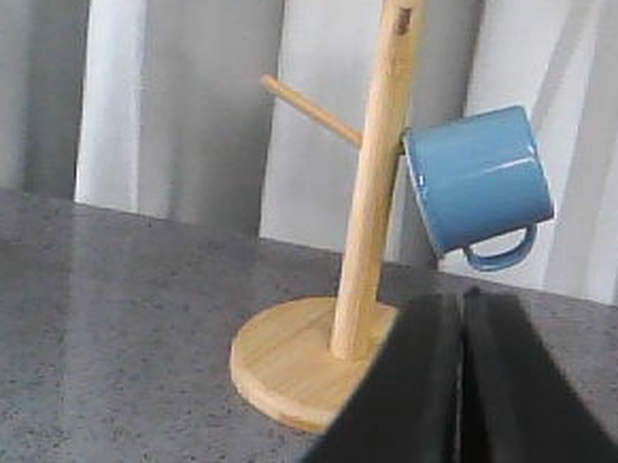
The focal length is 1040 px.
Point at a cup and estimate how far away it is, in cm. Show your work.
Pixel: (478, 183)
Edges: (421, 209), (541, 175)
Apparent size = √((541 - 421)² + (209 - 175)²) = 125 px
Real size ≈ 6.6 cm
Depth = focal length × real size / apparent size = 1040 × 6.6 / 125 = 54.9 cm
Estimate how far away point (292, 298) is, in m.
0.676
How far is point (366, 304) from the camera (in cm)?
59.6
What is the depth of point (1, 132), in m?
0.765
